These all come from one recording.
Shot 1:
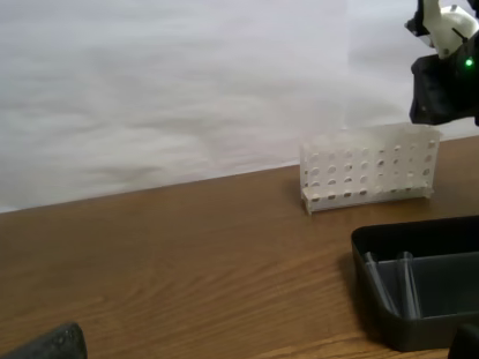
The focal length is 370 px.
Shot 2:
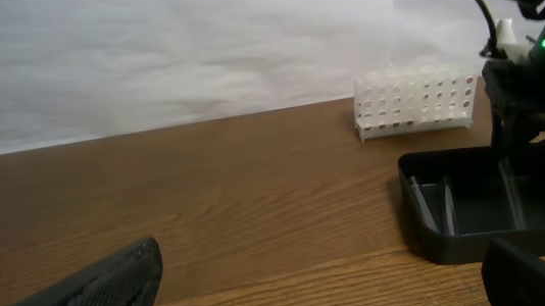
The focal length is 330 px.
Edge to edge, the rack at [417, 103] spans 99mm.
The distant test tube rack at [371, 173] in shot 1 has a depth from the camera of 495mm.
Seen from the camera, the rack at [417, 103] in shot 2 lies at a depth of 494mm.
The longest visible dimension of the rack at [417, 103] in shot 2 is 186mm.
